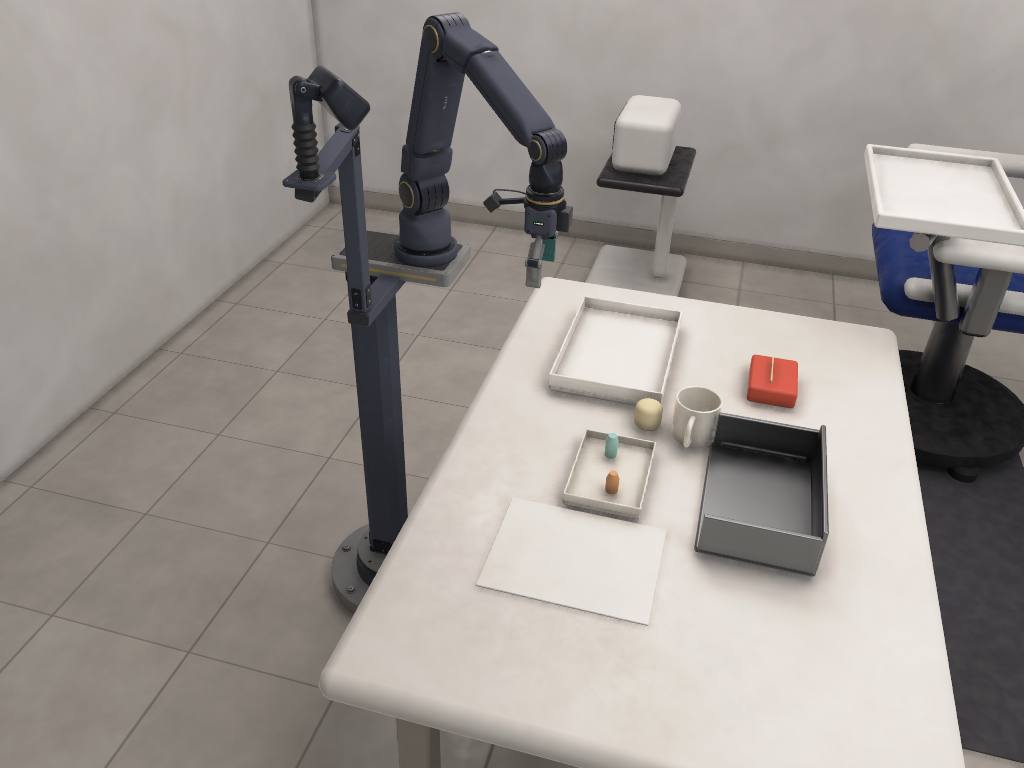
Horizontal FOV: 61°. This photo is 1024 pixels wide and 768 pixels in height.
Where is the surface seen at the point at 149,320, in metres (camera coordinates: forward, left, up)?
(3.248, 1.345, 0.236)

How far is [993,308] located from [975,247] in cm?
20.8

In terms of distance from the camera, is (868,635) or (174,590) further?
(174,590)

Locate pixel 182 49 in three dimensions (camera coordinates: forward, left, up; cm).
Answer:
(315.8, 118.9, 120.7)

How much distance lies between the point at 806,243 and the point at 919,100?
0.737 metres

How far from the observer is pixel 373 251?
6.019 feet

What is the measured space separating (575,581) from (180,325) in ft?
8.286

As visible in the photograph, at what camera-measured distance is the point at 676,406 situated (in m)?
1.702

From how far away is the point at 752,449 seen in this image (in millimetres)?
1669

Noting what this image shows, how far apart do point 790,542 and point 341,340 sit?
2.331 meters

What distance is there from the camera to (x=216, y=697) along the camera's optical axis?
207.8 centimetres

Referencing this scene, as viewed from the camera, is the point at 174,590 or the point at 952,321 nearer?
the point at 174,590

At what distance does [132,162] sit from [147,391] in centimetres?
79.3

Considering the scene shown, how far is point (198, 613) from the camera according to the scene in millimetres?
2284

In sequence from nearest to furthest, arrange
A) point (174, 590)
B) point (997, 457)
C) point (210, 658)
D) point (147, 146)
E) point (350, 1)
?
point (210, 658) → point (174, 590) → point (997, 457) → point (147, 146) → point (350, 1)

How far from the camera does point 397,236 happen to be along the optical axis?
1898 mm

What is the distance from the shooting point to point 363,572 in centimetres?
232.4

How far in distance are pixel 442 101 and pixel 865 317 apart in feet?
8.672

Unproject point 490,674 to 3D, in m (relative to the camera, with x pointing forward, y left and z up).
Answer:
(1.270, 0.031, -0.422)

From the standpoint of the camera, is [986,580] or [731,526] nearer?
[731,526]

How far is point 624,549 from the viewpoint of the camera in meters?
1.480

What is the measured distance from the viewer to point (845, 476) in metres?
1.660

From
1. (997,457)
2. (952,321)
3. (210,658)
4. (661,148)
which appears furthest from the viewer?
(661,148)
